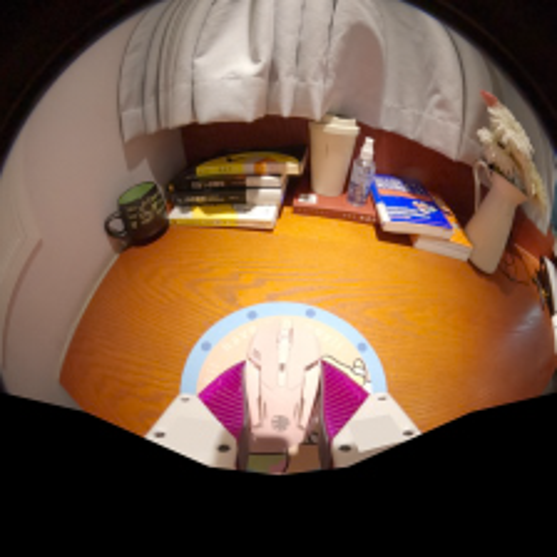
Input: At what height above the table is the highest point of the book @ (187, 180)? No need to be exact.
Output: ~7 centimetres.
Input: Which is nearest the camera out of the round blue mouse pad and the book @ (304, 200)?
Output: The round blue mouse pad.
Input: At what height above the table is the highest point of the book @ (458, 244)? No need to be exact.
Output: ~4 centimetres.
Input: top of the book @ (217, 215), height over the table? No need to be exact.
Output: ~3 centimetres.
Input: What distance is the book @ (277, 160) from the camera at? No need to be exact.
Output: ~36 centimetres.
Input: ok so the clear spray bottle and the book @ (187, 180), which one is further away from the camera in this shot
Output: The book.
